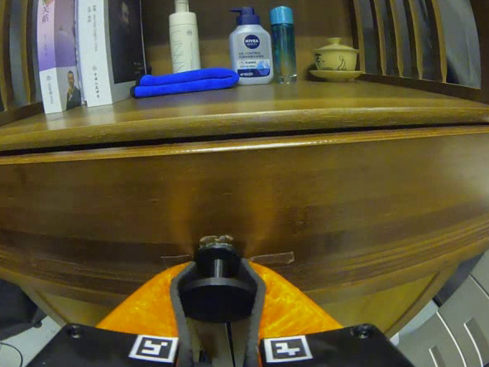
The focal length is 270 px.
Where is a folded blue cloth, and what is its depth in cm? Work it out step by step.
Pixel: (185, 82)
Endpoints: (135, 87), (238, 76)
Apparent span = √((238 - 135)² + (87 - 76)²) = 104 px
True span ≈ 13.2 cm
Depth = focal length · true span / apparent span = 270 · 13.2 / 104 = 34.3 cm
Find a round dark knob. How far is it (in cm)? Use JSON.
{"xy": [217, 284], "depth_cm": 10.7}
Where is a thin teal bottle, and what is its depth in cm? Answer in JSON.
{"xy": [282, 44], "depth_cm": 36.5}
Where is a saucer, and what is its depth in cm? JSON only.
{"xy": [336, 76], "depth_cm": 37.6}
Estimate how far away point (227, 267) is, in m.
0.129
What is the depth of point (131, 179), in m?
0.131
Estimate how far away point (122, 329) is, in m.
0.074
